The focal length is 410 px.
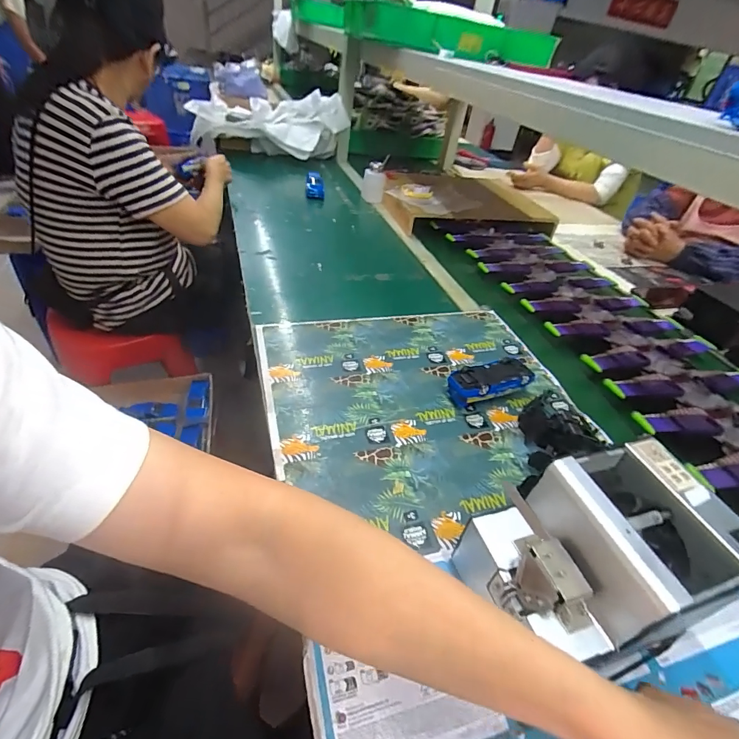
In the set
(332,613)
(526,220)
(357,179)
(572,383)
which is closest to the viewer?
(332,613)

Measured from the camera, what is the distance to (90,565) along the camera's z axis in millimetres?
522

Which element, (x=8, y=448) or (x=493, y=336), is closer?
(x=8, y=448)

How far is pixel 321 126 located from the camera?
1491 millimetres

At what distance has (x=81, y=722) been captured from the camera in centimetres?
36.9

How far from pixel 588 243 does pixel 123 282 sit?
4.133 ft

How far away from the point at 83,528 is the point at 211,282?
3.505 feet

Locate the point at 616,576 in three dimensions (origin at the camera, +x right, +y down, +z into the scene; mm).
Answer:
(196, 164, 326)

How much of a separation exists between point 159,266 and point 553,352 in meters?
0.892

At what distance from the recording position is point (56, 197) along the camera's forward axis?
79.7cm

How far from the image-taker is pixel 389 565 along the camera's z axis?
0.848 ft

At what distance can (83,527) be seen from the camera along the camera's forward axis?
216 mm

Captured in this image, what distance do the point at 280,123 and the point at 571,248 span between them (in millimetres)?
1058

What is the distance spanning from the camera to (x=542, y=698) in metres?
0.237

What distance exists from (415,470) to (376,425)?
3.31 inches

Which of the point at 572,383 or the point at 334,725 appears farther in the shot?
the point at 572,383

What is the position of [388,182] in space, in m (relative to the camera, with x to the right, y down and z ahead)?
(0.056, -0.560, 1.231)

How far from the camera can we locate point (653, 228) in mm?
1117

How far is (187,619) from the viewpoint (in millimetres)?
489

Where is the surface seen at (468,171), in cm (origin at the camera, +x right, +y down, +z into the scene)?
(42.1, -84.0, 174.4)

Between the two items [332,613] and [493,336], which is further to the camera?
[493,336]

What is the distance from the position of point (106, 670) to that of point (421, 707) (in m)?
0.301

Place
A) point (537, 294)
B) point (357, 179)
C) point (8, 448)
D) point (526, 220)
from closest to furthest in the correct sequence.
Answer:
point (8, 448) < point (537, 294) < point (526, 220) < point (357, 179)
